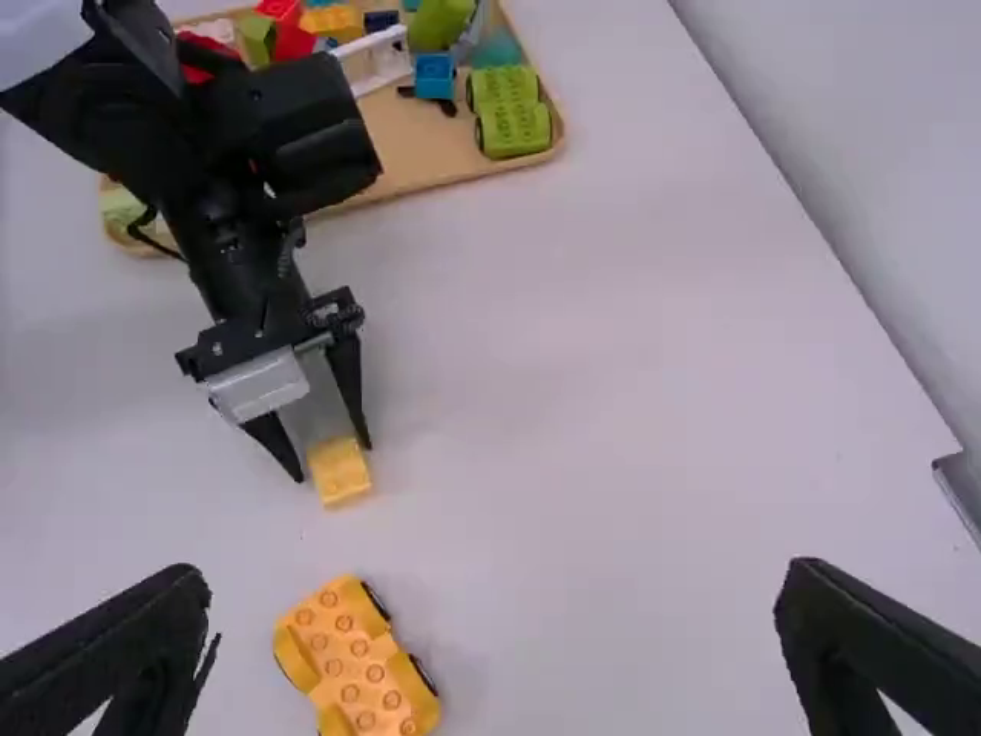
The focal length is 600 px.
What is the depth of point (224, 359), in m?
0.29
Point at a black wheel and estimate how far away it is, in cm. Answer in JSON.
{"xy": [426, 681], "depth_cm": 31.9}
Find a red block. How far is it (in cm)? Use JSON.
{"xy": [298, 39], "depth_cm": 52.9}
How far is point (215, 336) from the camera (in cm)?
29.7
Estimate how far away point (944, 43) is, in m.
0.38
